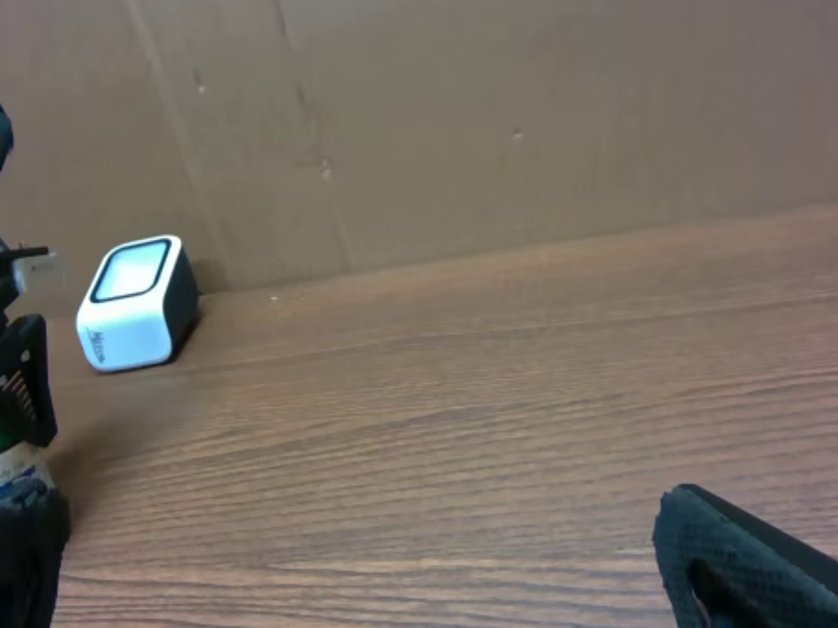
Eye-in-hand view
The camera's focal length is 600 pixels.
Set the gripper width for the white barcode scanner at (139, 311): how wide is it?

117 mm

